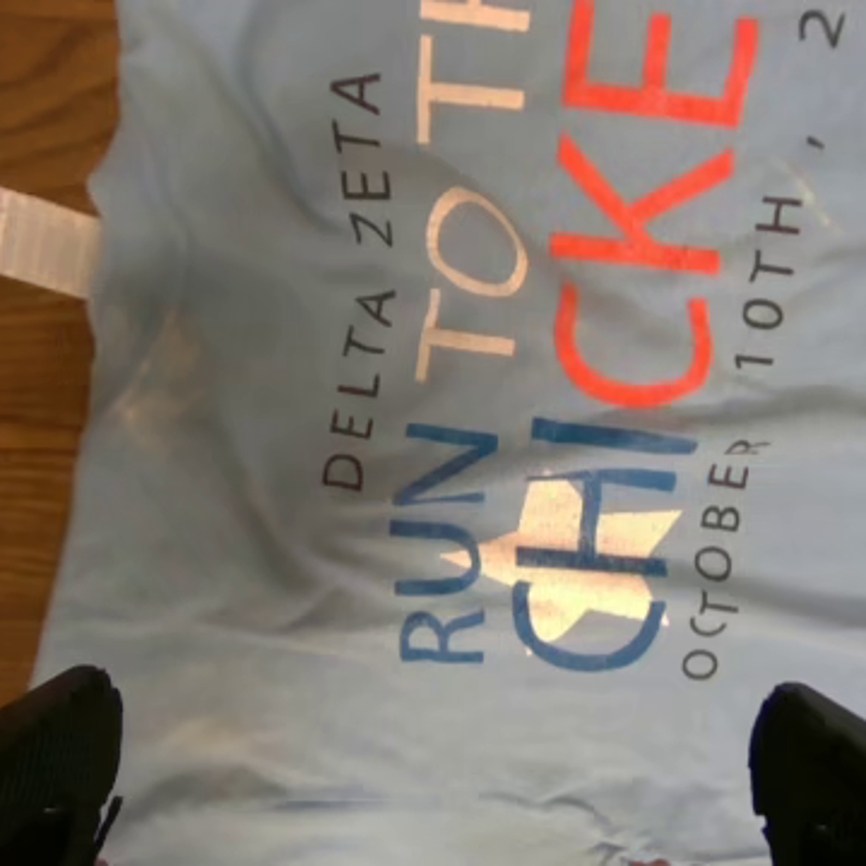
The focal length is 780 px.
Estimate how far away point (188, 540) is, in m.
0.28
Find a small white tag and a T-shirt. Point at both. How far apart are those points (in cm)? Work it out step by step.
Small white tag: pixel (42, 236), depth ≈ 24.5 cm
T-shirt: pixel (650, 313), depth ≈ 26.1 cm
Difference across the image ≈ 19.7 cm
Depth difference = 26.1 − 24.5 = 1.6 cm
Distance = √(difference across the image² + depth difference²) = √(19.7² + 1.6²) = 19.8 cm
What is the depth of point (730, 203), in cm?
25.1
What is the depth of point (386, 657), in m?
0.30
